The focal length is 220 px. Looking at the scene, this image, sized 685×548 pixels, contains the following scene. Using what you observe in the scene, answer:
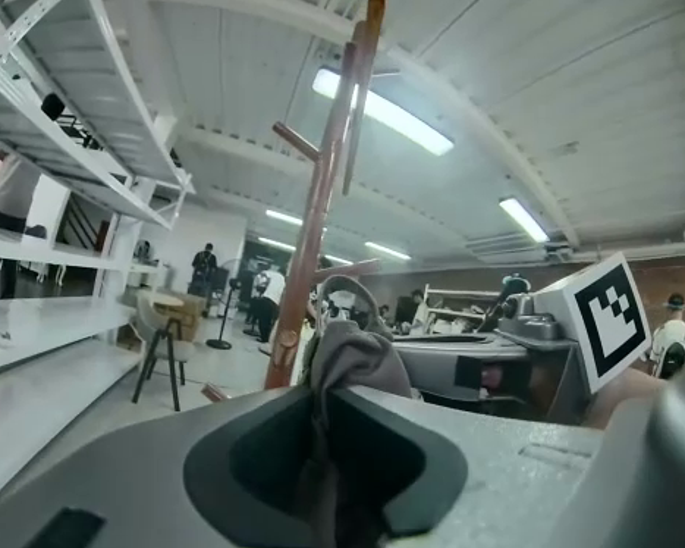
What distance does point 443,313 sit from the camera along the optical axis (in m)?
4.790

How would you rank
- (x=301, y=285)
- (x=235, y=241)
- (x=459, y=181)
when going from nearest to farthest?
(x=301, y=285) → (x=459, y=181) → (x=235, y=241)

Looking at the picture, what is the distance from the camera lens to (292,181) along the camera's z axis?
3550 mm

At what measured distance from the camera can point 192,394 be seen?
1608mm

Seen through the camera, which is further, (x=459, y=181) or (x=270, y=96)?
(x=459, y=181)

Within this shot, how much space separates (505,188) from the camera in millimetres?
2456

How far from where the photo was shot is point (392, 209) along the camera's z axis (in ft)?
11.799

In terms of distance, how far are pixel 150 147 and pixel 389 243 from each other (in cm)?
464.8

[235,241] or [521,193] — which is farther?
[235,241]

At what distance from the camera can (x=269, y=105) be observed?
196.3cm

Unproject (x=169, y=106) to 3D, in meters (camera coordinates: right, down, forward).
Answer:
(-1.869, -1.868, 1.658)

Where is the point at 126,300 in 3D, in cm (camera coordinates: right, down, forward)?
(-219.7, 28.4, 167.1)

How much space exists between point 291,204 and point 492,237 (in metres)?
4.142

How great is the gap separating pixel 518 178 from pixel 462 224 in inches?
62.02

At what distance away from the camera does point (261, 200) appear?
465.7 cm

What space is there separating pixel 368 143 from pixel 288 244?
363.3 centimetres

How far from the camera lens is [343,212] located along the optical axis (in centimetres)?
436.3

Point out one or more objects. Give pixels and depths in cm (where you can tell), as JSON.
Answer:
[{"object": "tall reddish-brown wooden coat rack", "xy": [319, 218], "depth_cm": 28.2}, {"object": "soft grey fabric cap", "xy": [351, 363]}]
